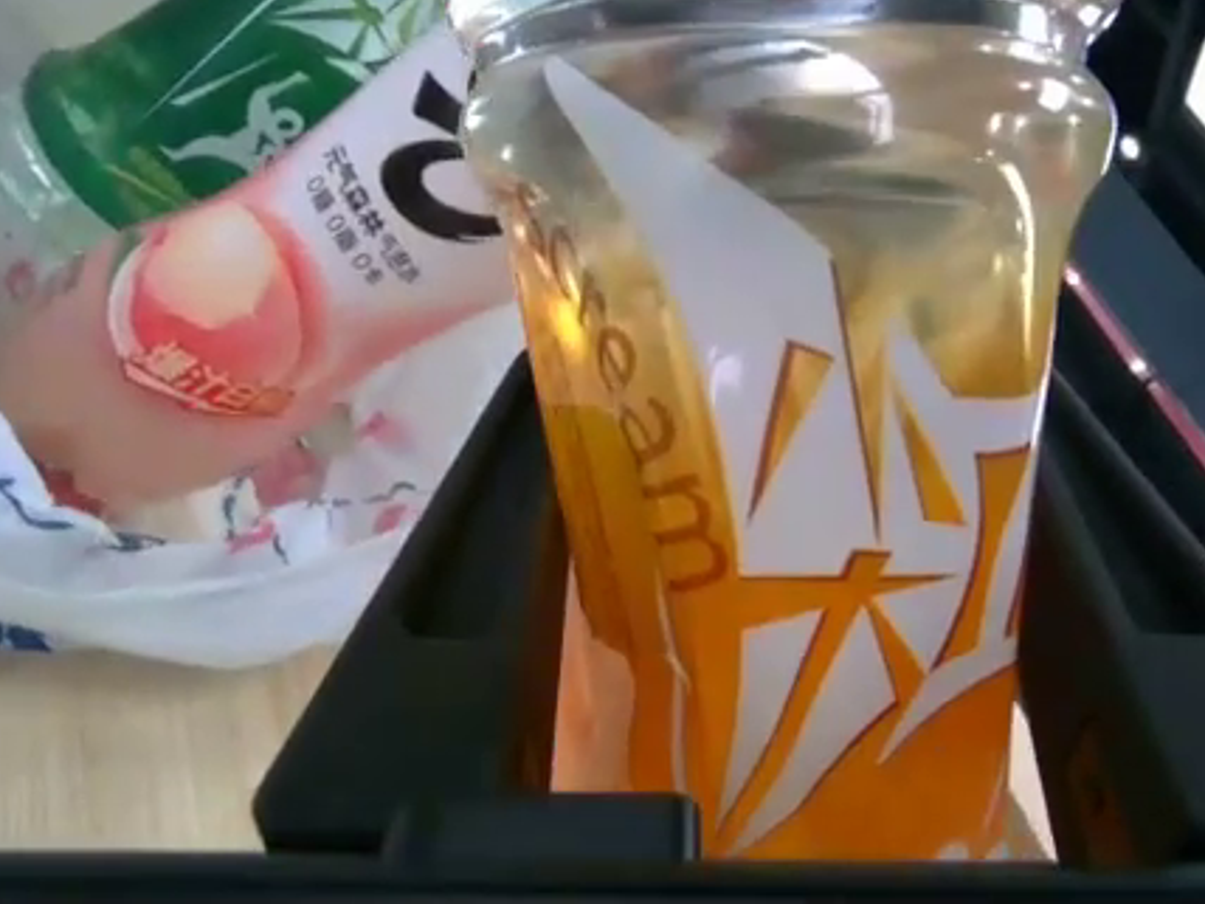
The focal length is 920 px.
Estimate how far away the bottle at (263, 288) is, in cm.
22.9
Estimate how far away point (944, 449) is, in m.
0.081
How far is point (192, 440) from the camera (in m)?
0.232
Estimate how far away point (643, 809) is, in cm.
6.3
